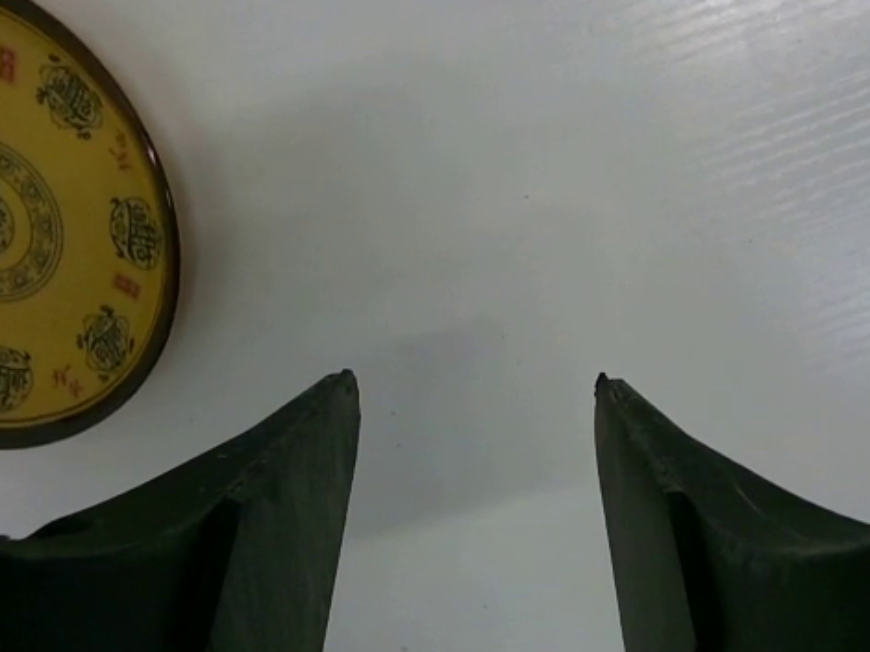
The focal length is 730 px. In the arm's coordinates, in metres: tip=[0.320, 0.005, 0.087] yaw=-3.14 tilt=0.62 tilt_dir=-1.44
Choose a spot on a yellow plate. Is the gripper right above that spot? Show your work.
Yellow plate: at (43, 223)
Going straight down, the gripper lands at: (510, 296)
Offset right in the image ≈ -0.147 m
Offset up in the image ≈ 0.023 m
Image right, in the arm's axes = (cos(yaw), sin(yaw)) = (cos(-3.14), sin(-3.14)) = (-1.000, -0.002)
Image up, in the arm's axes = (-sin(yaw), cos(yaw)) = (0.002, -1.000)
Move = offset right · image right + offset up · image up = -0.147 · (-1.000, -0.002) + 0.023 · (0.002, -1.000) = (0.147, -0.023) m
Target = tip + move = (0.320, 0.005) + (0.147, -0.023) = (0.467, -0.018) m
Length of the move = √(0.147² + (-0.023)²) = 0.149 m
Lined up (within 0.02 m)? 0.149 ≥ 0.02, so no
